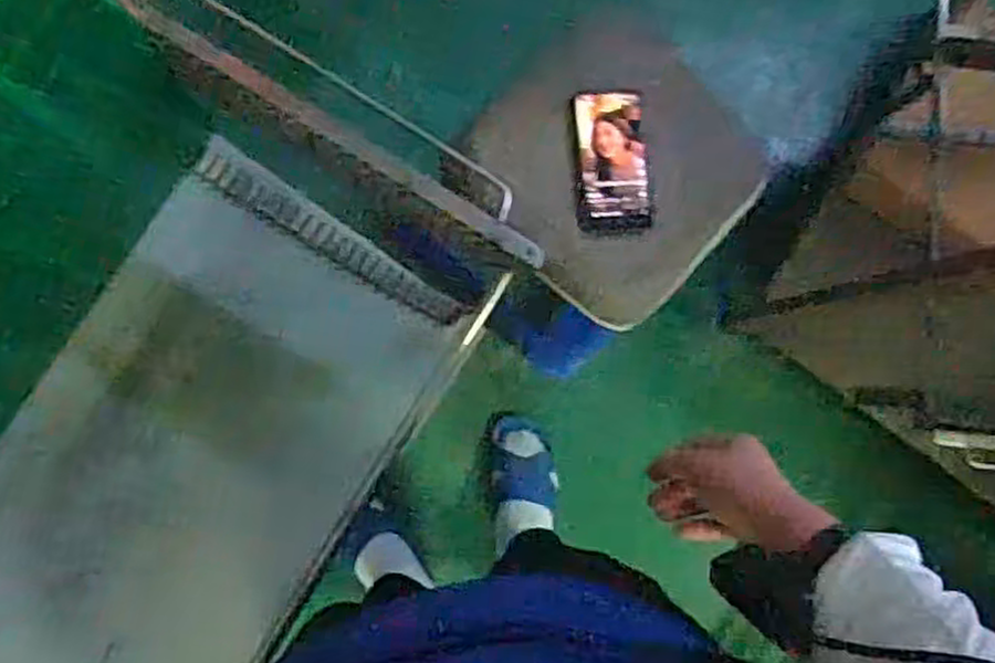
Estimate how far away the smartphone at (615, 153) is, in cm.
93.4
